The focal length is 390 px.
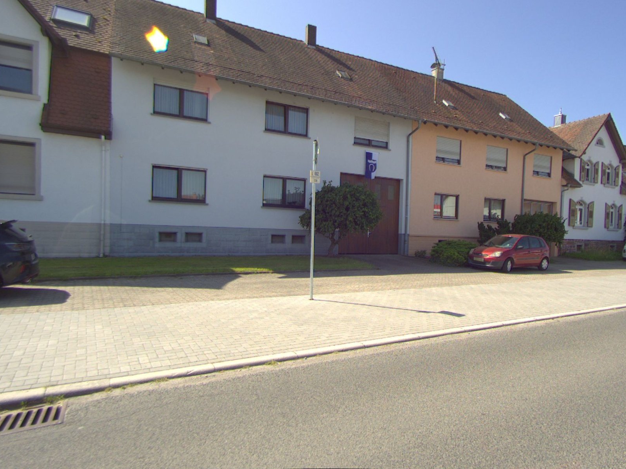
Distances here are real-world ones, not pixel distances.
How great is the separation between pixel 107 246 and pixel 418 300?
11.1 m

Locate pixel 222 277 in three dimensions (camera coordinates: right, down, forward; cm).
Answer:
(-241, 111, 1044)

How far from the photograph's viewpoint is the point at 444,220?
2026 centimetres

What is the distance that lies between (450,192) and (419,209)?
2467 mm

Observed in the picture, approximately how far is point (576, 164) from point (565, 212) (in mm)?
3228

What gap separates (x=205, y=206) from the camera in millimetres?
15234

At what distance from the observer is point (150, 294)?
26.3 feet

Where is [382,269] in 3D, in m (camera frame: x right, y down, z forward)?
(2.39, 1.16, 13.12)

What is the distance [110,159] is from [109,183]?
2.67 feet

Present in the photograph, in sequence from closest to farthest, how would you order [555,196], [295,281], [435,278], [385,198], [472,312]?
[472,312] < [295,281] < [435,278] < [385,198] < [555,196]

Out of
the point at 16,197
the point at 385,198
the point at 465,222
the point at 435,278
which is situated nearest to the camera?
the point at 435,278

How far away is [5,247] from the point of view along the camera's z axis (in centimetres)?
708

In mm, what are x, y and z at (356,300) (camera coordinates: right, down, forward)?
(897, 1301, 7883)

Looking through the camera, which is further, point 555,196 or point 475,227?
point 555,196

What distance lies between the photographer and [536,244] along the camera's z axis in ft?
51.8

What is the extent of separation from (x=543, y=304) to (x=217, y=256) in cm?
1035

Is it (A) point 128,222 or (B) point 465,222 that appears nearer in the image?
(A) point 128,222

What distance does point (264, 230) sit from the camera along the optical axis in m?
16.2

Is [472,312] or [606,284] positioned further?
[606,284]

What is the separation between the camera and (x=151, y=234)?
14436 millimetres

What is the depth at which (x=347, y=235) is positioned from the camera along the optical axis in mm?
18245

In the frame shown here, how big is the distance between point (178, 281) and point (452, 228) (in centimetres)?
1558

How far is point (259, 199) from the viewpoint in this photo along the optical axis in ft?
53.2
